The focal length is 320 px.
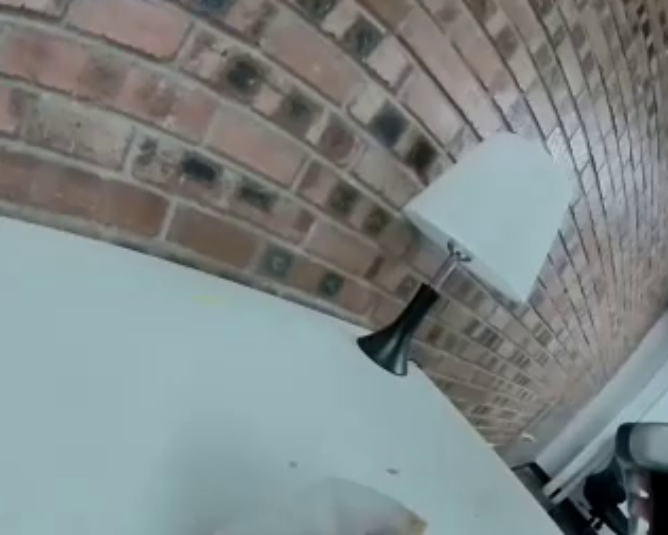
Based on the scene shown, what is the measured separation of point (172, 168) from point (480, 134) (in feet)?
1.533

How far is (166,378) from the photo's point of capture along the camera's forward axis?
0.202 m

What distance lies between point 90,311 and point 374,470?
268 mm

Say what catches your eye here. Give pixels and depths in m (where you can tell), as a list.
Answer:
- white tissue (285, 529): 0.092 m
- brick wall (179, 24)

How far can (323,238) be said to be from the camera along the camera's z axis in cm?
49.3

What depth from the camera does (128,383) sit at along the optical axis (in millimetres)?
179

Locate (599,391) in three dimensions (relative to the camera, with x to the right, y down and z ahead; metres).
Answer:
(2.516, 0.959, 2.338)

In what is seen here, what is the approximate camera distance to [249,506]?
13.7 cm

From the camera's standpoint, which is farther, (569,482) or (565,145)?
(569,482)

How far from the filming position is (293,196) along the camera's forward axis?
0.447 metres

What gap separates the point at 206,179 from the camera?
38.7cm

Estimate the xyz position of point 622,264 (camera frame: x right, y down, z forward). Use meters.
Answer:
(1.176, -0.108, 1.105)

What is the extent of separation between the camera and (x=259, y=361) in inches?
11.47

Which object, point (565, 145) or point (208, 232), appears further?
point (565, 145)

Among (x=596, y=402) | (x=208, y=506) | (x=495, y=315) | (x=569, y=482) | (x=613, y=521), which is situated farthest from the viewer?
(x=596, y=402)

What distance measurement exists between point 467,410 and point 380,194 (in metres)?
0.907

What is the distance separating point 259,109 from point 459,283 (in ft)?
1.663

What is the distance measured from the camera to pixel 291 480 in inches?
6.70
